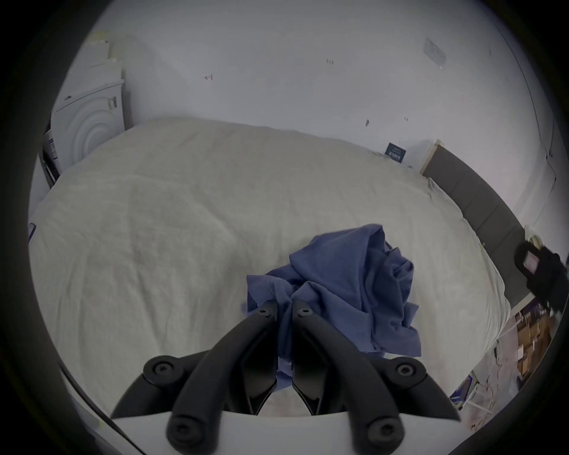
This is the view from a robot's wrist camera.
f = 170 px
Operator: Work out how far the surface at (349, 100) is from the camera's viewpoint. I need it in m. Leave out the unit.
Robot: 0.756
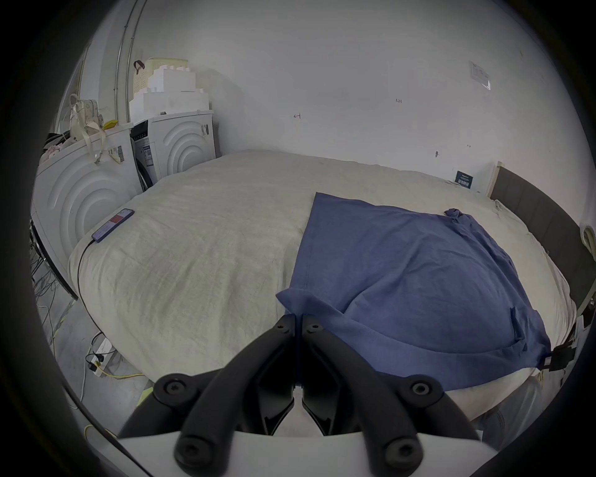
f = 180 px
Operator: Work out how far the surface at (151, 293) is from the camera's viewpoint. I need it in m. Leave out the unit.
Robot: 0.208
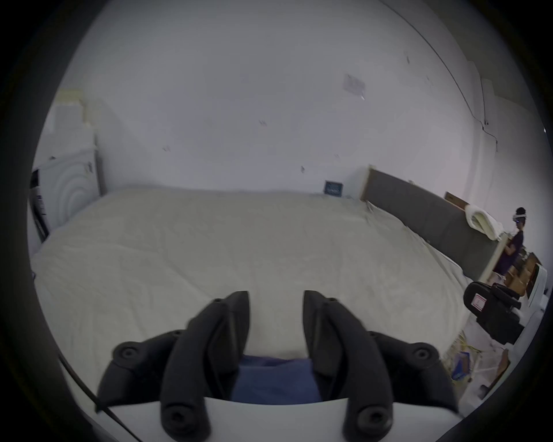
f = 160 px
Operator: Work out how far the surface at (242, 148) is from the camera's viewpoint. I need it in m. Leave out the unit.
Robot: 1.019
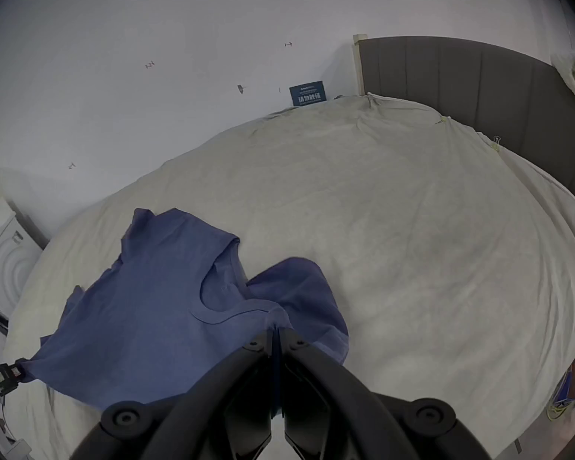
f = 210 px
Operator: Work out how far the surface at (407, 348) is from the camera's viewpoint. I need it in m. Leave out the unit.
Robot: 0.181
